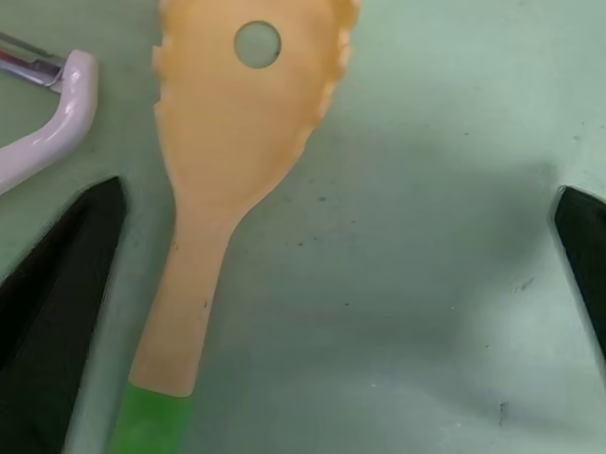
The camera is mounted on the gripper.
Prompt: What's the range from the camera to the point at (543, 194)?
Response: 12.9 centimetres

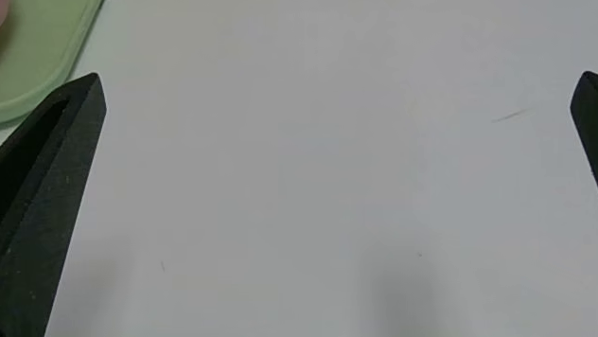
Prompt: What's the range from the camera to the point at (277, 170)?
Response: 24.0 centimetres

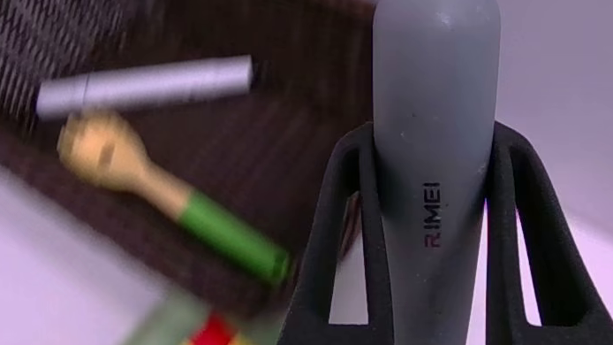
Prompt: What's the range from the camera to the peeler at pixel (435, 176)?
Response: 11.4 centimetres

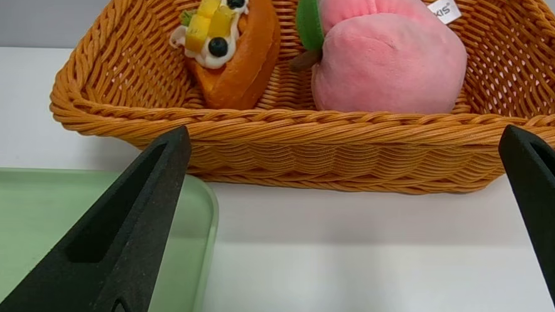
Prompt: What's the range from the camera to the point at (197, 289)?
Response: 22.9 centimetres

